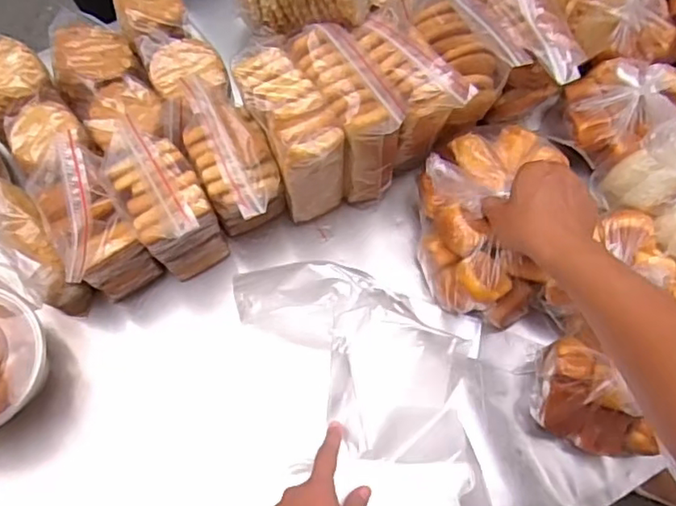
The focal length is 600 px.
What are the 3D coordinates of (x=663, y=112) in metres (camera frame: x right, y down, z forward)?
(0.354, -0.153, 0.653)

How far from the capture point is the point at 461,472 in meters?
0.620

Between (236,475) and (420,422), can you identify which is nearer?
(420,422)

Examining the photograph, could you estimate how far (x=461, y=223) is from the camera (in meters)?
0.628

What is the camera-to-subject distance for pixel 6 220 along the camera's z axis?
1.934ft

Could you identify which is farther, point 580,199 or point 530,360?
point 530,360

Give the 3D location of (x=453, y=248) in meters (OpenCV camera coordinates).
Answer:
(0.123, -0.005, 0.638)

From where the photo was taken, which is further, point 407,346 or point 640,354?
point 407,346

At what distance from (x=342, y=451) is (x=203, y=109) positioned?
0.373 m

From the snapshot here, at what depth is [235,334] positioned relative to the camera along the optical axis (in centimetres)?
81.8

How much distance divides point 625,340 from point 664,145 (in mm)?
239

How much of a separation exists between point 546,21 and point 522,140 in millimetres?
124

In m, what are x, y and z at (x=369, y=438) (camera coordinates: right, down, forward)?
(0.032, 0.195, 0.629)

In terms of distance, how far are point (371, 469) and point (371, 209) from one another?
0.295 meters

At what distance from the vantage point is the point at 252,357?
0.811 m

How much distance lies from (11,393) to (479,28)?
0.576 meters

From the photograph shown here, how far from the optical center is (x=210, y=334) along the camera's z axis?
806mm

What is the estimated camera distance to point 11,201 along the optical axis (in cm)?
59.5

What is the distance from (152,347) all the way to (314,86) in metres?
0.409

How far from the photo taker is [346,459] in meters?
0.624

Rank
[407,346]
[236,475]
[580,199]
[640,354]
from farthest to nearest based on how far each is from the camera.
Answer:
[236,475] → [407,346] → [580,199] → [640,354]

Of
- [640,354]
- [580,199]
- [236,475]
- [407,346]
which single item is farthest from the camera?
[236,475]

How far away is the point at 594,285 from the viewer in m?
0.473
